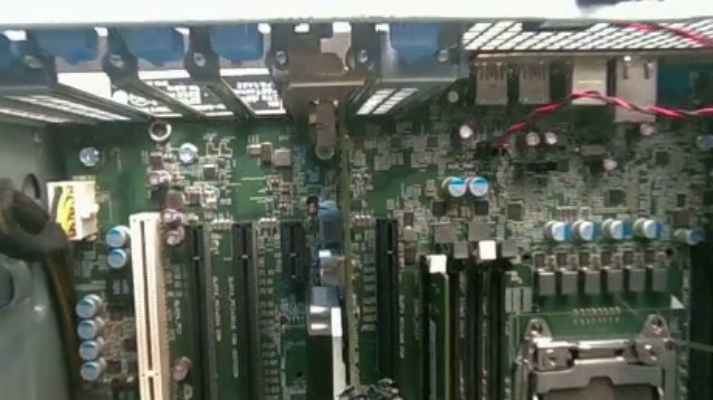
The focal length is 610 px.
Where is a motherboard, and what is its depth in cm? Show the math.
Location: (468, 268)
Edge pixels: (76, 277), (689, 286)
Size in the image = sqrt((689 - 76)**2 + (286 - 277)**2) = 613 px
True size ~ 27.4 cm
Depth = focal length * true size / size in the image = 610 * 27.4 / 613 = 27.3 cm
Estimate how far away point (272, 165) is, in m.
0.263
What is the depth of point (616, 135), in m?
0.269
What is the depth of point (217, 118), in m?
0.257
